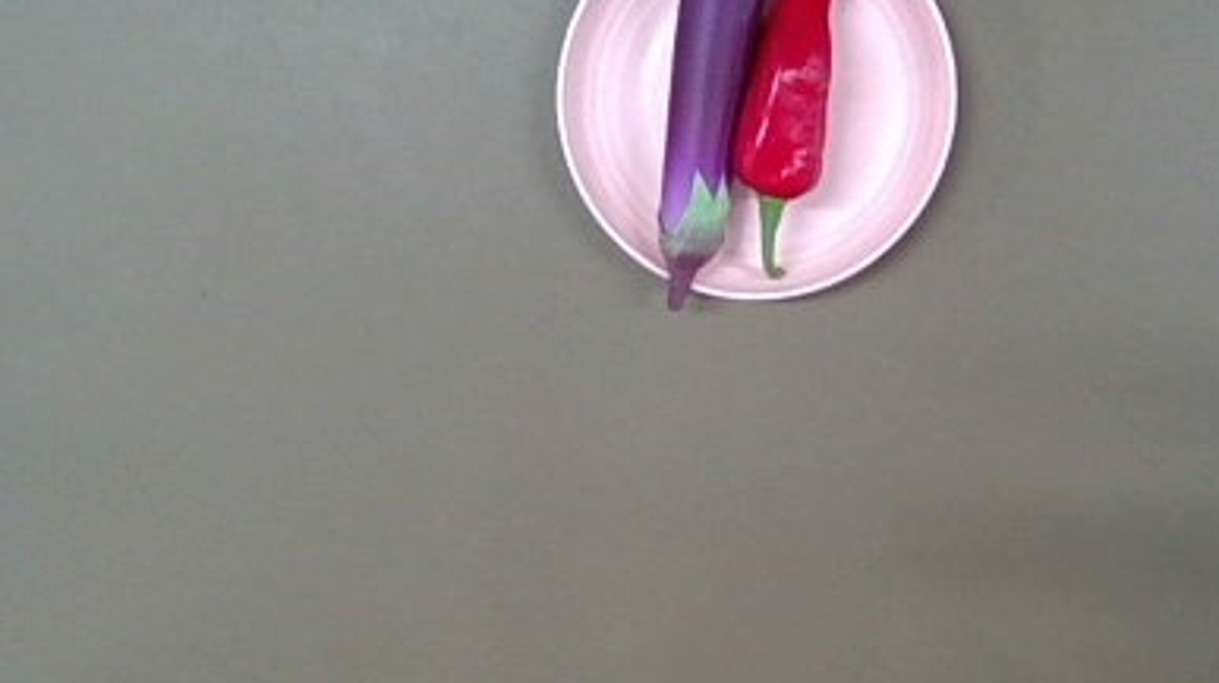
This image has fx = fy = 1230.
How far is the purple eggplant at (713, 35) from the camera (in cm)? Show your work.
Real size ≈ 3.7 cm
Endpoints: (677, 28), (754, 43)
Apparent size = sqrt((754 - 677)^2 + (43 - 28)^2) = 78 px
Depth = focal length * real size / apparent size = 1230 * 3.7 / 78 = 58.3 cm
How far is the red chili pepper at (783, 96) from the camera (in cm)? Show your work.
Real size ≈ 3.7 cm
Endpoints: (749, 93), (827, 101)
Apparent size = sqrt((827 - 749)^2 + (101 - 93)^2) = 78 px
Depth = focal length * real size / apparent size = 1230 * 3.7 / 78 = 58.3 cm
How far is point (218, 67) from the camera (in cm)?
64.2
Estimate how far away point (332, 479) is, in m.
0.676
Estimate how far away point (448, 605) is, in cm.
68.4
